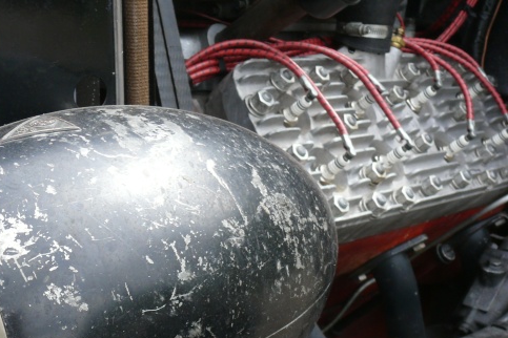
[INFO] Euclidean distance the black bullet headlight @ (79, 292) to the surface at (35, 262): 35 mm.
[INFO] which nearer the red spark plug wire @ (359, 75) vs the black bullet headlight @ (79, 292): The black bullet headlight.
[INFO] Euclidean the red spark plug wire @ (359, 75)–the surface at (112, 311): 753 mm.
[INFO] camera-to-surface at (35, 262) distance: 857 mm.
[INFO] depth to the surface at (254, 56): 1458 mm.
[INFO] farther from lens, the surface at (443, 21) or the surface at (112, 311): The surface at (443, 21).
